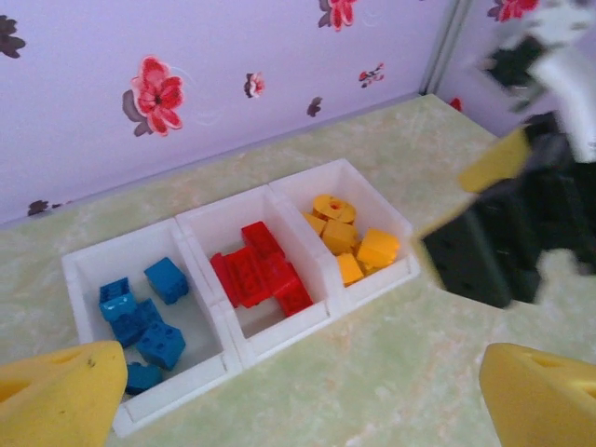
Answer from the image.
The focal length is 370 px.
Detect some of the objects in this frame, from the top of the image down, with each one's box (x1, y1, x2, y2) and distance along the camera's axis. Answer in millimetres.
1. white plastic bin: [269, 159, 420, 311], 521 mm
2. white plastic bin: [176, 185, 343, 368], 417 mm
3. yellow toy block: [312, 195, 357, 224], 509 mm
4. yellow toy block: [303, 212, 326, 237], 488 mm
5. white plastic bin: [62, 219, 241, 436], 353 mm
6. yellow toy block: [322, 220, 358, 255], 474 mm
7. red toy block: [241, 221, 285, 259], 479 mm
8. yellow toy block: [357, 228, 400, 268], 439 mm
9. red toy block: [224, 247, 271, 307], 417 mm
10. red toy block: [210, 252, 239, 308], 437 mm
11. red toy block: [260, 252, 300, 297], 423 mm
12. yellow toy block: [336, 253, 364, 287], 442 mm
13. blue toy block: [144, 257, 189, 305], 412 mm
14. blue toy block: [100, 277, 130, 303], 402 mm
15. red toy block: [276, 279, 313, 317], 427 mm
16. blue toy block: [99, 293, 138, 321], 371 mm
17. blue toy block: [136, 322, 185, 371], 359 mm
18. blue toy block: [125, 362, 163, 396], 346 mm

